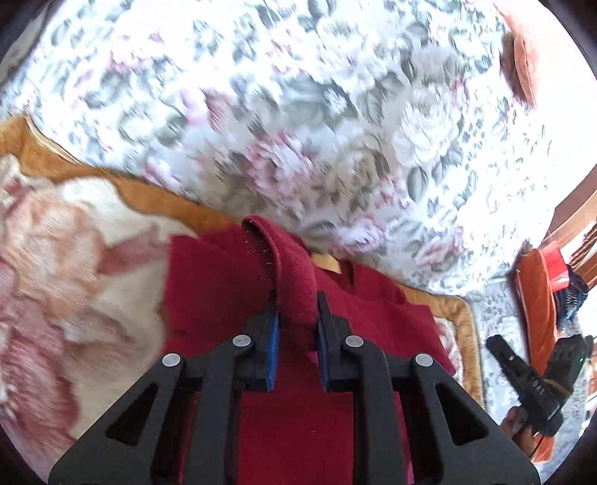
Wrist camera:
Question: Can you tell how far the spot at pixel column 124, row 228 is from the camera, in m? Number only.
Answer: 0.198

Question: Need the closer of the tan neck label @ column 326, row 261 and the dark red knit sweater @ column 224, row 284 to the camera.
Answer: dark red knit sweater

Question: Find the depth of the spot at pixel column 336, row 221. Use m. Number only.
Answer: 0.304

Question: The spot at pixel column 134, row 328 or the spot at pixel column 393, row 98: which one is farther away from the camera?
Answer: spot at pixel column 393, row 98

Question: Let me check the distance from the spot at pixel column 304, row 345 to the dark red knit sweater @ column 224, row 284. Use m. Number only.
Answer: 0.105

